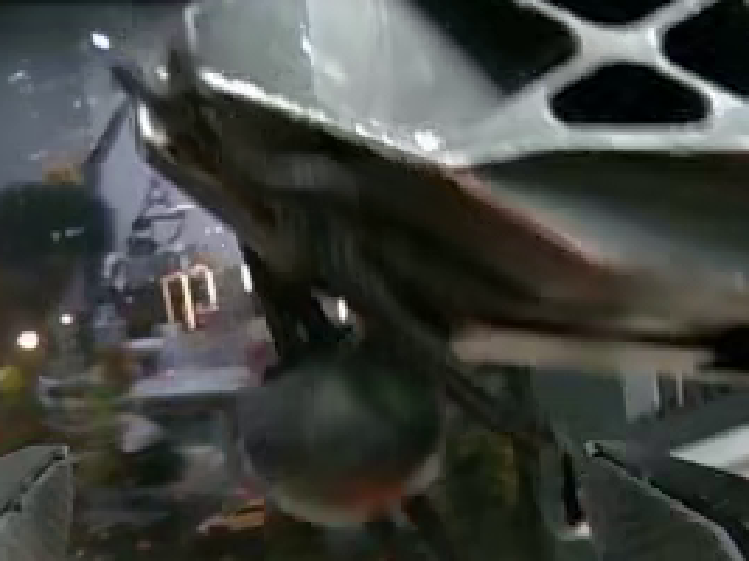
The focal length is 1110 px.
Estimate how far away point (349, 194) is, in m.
0.079
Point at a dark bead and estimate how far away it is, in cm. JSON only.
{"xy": [335, 430], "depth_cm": 9.4}
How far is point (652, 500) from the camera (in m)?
0.095
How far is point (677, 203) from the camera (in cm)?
7.9
